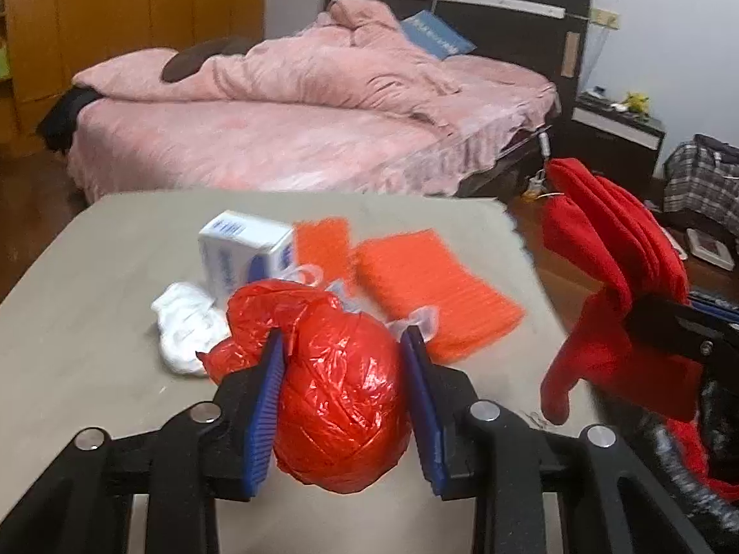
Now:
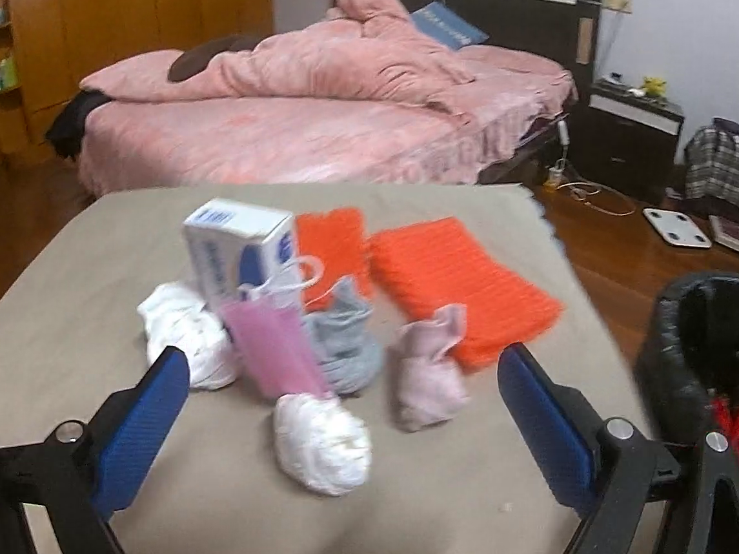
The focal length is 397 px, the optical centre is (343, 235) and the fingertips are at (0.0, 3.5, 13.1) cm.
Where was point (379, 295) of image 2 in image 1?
[363, 297]
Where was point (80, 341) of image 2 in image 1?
[95, 332]
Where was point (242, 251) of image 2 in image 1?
[252, 259]
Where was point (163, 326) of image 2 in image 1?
[176, 320]
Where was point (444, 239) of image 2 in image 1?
[422, 248]
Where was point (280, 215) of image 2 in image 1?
[284, 228]
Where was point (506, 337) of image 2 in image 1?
[473, 336]
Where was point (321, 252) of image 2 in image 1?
[312, 257]
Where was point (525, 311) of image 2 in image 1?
[491, 314]
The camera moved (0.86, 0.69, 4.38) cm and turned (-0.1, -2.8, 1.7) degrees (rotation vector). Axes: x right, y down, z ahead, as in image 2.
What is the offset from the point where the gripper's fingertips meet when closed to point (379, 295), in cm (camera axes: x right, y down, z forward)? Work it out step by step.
Match in image 1: (363, 297)
Lens distortion: small
Corrected for the turn = (363, 297) rotated by (0.1, 2.8, -1.7) degrees = (384, 296)
Disparity in x = 384 - 379 = 5 px, too small to triangulate
Depth by eye ~ 31.0 cm
Right of the camera = (x - centre x) * depth / focal length = (379 - 343) * 31.0 / 397 = 2.8 cm
Down from the camera = (y - centre y) * depth / focal length = (295 - 235) * 31.0 / 397 = 4.7 cm
Offset = (right, down, depth) - fingertips = (2.8, 4.7, 31.0) - (0.0, 3.5, 13.1) = (2.8, 1.2, 17.9) cm
Would closing now pinch that exact spot? no
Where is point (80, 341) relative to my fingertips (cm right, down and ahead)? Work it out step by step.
Match in image 1: (95, 332)
Lens distortion: too large to triangulate
Depth by eye ~ 26.2 cm
Right of the camera ~ -21.4 cm
Down from the camera ~ 8.7 cm
Offset = (right, down, depth) - fingertips = (-21.4, 8.7, 26.2) - (0.0, 3.5, 13.1) = (-21.4, 5.2, 13.1) cm
Would closing now pinch that exact spot? no
